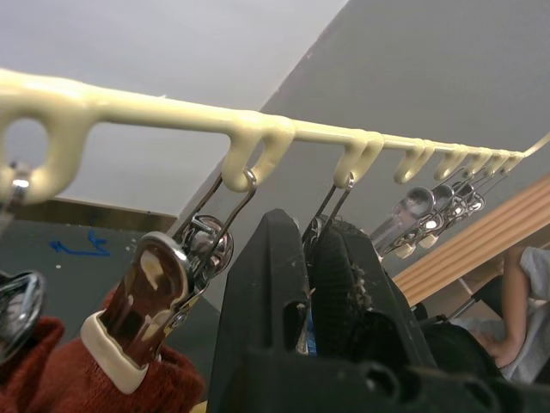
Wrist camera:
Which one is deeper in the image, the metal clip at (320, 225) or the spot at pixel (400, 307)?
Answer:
metal clip at (320, 225)
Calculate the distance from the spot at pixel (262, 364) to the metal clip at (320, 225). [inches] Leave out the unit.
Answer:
1.8
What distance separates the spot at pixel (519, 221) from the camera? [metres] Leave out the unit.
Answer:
0.416
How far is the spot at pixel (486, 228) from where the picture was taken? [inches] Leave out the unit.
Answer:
17.1
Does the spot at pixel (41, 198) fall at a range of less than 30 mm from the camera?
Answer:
no
